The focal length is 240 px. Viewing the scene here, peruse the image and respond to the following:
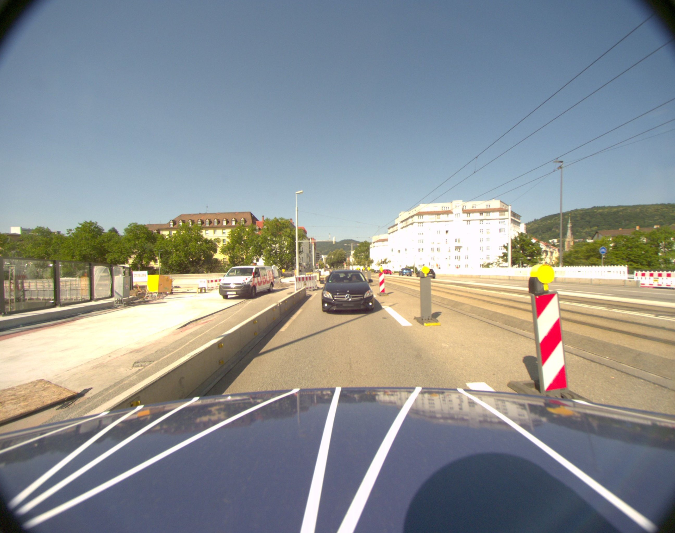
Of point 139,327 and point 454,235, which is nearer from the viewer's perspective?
point 139,327

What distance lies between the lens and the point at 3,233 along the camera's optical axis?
73695mm

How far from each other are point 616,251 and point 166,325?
79.1 meters

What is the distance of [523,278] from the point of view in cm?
2553

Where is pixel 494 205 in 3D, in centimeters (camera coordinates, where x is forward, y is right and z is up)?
(7806, 5140, 2090)

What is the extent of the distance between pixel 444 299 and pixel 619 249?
72255mm

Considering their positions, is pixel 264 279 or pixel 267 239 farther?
pixel 267 239

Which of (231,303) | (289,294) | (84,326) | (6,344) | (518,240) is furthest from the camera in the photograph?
(518,240)

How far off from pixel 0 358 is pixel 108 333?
77.3 inches

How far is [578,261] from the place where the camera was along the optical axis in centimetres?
5285

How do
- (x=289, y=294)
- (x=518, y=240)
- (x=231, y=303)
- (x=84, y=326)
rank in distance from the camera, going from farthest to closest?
(x=518, y=240) → (x=289, y=294) → (x=231, y=303) → (x=84, y=326)

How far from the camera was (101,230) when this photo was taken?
7113 centimetres

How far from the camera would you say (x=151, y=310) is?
1080cm

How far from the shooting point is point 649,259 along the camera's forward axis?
4925 cm

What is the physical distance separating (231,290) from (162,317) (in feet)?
13.5

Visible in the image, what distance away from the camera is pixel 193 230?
222 feet

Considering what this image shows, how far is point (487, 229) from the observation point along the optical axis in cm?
7602

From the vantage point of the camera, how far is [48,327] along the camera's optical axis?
750 centimetres

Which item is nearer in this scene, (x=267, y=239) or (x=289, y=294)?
(x=289, y=294)

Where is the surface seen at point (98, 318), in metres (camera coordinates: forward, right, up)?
(9.07, -9.19, -1.87)

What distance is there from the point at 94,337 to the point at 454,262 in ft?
278

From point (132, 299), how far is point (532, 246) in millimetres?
71375

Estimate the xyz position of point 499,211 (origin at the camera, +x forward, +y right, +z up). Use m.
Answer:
(75.30, 50.93, 18.36)
